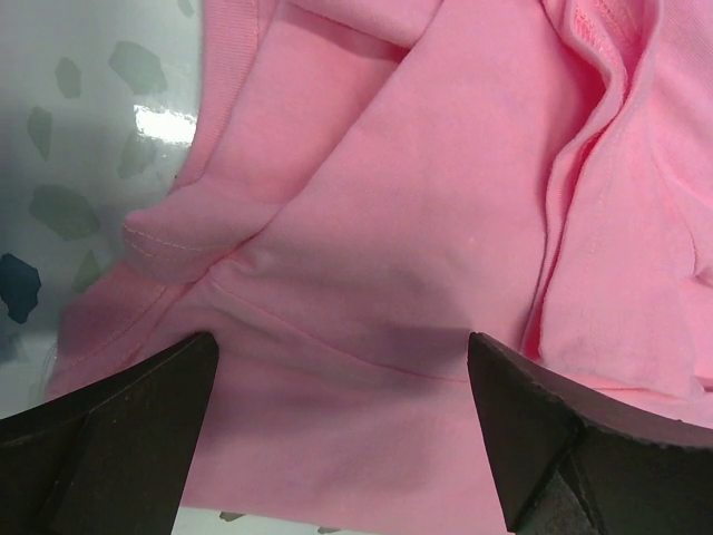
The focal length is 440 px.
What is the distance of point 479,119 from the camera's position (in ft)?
0.48

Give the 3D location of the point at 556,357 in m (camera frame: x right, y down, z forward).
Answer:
(0.073, 0.033, 0.163)

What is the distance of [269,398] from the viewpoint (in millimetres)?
153

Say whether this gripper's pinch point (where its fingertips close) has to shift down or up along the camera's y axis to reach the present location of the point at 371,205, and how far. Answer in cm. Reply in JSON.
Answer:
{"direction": "up", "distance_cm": 4.6}

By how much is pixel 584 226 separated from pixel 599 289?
26 mm

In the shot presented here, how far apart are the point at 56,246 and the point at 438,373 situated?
135 millimetres

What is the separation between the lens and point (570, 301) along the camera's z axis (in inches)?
6.39

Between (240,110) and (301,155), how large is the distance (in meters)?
0.02

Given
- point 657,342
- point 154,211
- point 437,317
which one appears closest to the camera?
point 154,211

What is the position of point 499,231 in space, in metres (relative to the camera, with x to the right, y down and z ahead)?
(0.048, -0.014, 0.153)

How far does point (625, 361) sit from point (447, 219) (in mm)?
95

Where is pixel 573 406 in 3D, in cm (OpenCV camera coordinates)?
(4.1, 2.6, 8.4)

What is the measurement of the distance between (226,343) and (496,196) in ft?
0.34

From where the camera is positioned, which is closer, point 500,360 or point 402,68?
point 500,360

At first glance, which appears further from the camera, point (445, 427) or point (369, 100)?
point (445, 427)

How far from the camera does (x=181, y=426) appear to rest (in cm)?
11.9

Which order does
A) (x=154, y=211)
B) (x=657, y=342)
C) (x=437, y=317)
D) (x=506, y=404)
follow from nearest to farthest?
(x=506, y=404), (x=154, y=211), (x=437, y=317), (x=657, y=342)

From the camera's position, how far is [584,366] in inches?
6.53

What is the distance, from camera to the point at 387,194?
0.466 feet

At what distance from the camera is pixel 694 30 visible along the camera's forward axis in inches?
6.14

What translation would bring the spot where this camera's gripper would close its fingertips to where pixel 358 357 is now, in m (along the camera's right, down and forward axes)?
(0.006, 0.006, 0.005)

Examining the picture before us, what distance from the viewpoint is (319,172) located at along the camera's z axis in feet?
0.45

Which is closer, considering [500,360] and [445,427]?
[500,360]

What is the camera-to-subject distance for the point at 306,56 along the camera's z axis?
5.50 inches

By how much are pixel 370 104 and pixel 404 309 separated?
0.07 meters

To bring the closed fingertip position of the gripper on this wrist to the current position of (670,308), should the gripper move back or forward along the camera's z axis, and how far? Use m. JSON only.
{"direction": "forward", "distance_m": 0.027}

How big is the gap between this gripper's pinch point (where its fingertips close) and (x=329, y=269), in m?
0.03
